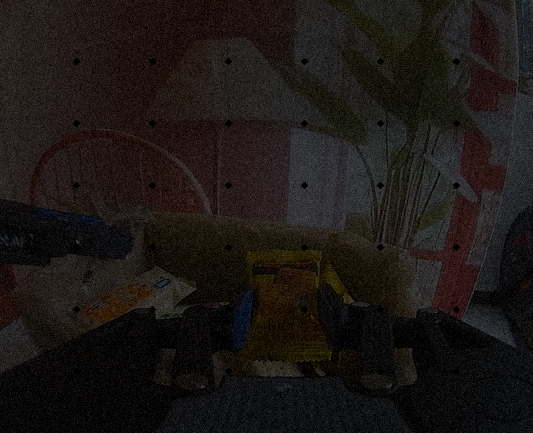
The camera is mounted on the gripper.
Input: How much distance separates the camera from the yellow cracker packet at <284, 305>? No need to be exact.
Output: 134 millimetres
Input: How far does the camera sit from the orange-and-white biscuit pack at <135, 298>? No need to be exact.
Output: 244 millimetres
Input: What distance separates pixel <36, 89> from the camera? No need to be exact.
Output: 413 millimetres
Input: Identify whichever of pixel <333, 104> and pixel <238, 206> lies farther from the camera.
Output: Pixel <238, 206>
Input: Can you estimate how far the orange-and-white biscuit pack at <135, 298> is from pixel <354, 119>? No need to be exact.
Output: 360 millimetres
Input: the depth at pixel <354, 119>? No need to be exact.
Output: 422 millimetres
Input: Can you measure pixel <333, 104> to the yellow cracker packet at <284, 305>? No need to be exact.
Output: 353 millimetres
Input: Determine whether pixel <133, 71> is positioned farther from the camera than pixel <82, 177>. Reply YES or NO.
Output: NO
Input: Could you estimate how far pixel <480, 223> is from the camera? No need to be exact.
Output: 464 millimetres
